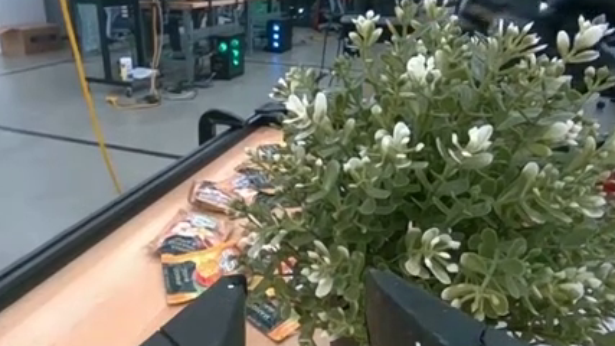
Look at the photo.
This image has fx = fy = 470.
Q: closer to camera: point (283, 28) or point (114, 263)?
A: Point (114, 263).
Q: In terms of distance from the camera, does point (90, 325) exceed point (144, 143)? (yes/no)
A: No.
Q: Point (290, 38) — depth?
A: 5.3 meters.
